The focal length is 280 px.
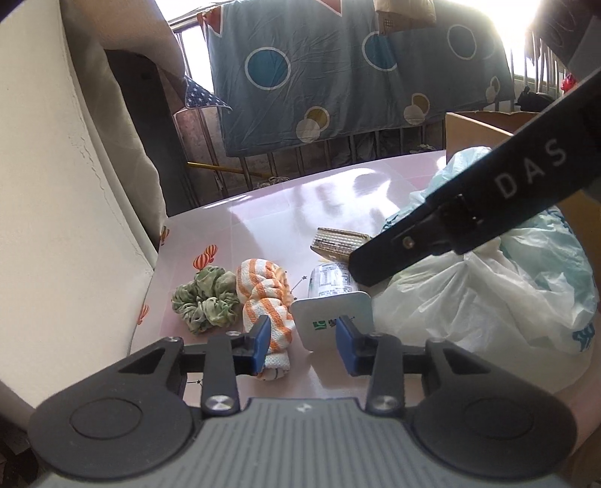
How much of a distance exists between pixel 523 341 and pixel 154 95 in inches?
33.59

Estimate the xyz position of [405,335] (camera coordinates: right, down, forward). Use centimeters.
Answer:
(7.0, 5.5, 17.7)

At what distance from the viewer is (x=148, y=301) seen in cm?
34.3

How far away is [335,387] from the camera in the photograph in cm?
20.7

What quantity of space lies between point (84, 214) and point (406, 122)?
150.7cm

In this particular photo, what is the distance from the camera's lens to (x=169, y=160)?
0.657 m

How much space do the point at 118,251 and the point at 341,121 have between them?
1279 mm

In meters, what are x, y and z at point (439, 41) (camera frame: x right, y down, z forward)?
(0.729, -1.139, 1.034)

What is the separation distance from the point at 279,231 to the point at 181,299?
170 mm

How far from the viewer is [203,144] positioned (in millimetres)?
1374

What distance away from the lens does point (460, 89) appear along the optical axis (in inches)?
47.13

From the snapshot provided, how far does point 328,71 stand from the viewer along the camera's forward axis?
1.144 m

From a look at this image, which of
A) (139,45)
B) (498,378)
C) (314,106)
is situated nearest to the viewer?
(498,378)

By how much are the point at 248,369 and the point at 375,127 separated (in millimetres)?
1487

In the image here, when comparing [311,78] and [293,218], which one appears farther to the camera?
[311,78]

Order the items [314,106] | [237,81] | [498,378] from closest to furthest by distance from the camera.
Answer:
[498,378] → [237,81] → [314,106]

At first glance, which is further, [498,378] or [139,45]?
[139,45]

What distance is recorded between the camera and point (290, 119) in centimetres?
127.3

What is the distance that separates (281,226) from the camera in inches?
15.94

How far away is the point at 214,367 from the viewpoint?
0.076 m

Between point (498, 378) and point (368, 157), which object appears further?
point (368, 157)

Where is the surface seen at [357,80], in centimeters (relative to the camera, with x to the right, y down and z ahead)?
(26.7, -86.7, 117.7)

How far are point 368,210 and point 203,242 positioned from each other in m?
0.255
